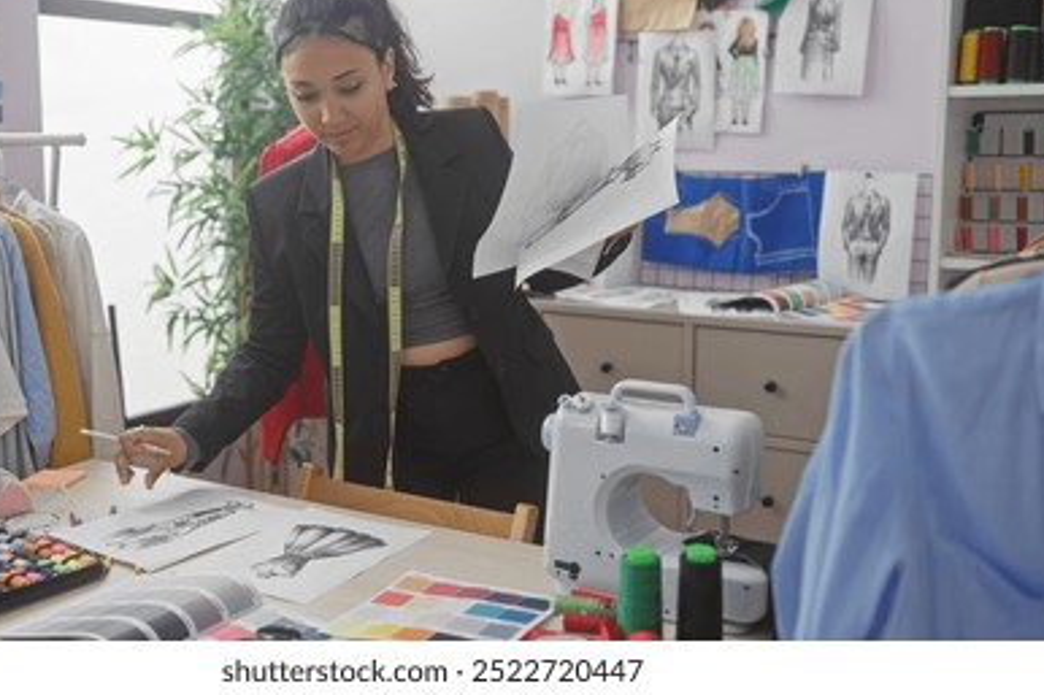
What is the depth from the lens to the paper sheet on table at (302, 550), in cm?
160.7
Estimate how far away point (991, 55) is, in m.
2.779
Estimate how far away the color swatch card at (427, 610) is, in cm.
141.1
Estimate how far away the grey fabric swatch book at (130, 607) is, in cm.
135.5
